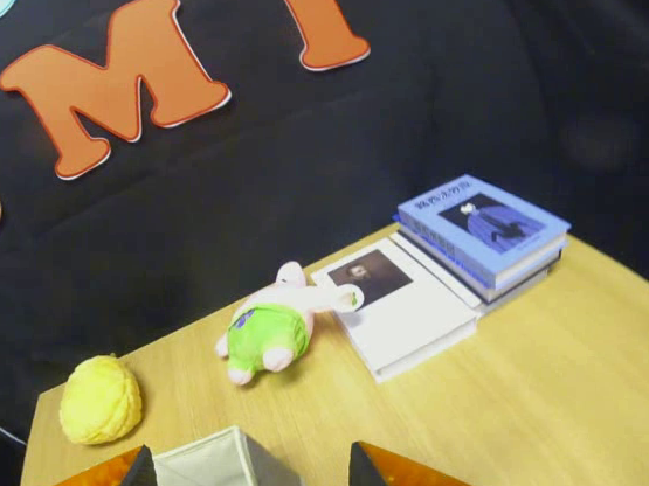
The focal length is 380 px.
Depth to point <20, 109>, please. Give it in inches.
19.8

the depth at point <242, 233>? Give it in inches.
30.3

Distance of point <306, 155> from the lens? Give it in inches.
29.6

